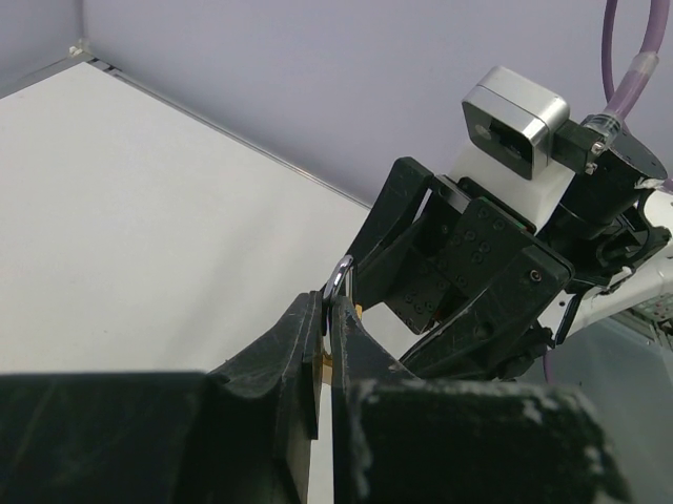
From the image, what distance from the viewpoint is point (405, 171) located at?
227mm

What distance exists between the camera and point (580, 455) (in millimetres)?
31

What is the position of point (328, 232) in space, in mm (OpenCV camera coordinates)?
(-20, -37, 659)

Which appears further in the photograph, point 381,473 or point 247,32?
point 247,32

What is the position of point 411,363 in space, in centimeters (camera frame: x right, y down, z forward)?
(3.6, 5.5, 20.9)

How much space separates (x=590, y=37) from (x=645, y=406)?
0.612m

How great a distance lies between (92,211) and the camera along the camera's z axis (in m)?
0.509

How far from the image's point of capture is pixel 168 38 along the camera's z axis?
684mm

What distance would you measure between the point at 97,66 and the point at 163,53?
0.117 metres

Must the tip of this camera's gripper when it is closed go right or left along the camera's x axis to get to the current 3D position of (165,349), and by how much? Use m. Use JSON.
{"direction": "left", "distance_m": 0.185}

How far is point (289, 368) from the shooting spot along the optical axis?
0.080 meters

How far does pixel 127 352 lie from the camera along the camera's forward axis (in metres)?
0.426

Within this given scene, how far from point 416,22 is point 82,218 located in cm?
51.2

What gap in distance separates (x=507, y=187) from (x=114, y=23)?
2.508 feet

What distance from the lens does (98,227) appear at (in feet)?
1.641

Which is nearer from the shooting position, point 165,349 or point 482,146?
point 482,146

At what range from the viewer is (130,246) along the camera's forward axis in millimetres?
503

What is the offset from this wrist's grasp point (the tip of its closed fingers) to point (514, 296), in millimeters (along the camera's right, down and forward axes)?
(86, 3, 43)

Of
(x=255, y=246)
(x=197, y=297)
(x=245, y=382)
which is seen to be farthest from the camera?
(x=255, y=246)

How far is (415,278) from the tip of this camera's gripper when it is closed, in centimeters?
11.6

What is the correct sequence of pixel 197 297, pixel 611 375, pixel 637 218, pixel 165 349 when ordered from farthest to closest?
pixel 611 375
pixel 197 297
pixel 165 349
pixel 637 218

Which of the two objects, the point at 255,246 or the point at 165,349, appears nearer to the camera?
the point at 165,349

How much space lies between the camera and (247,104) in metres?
0.728

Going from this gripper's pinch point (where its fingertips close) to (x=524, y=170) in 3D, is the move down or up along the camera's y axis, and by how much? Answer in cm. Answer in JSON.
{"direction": "up", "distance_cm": 5.7}

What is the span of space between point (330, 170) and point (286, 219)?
184 millimetres

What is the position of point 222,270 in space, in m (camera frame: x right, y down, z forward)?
(-0.154, 0.019, 0.534)

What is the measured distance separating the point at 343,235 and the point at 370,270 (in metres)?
0.434
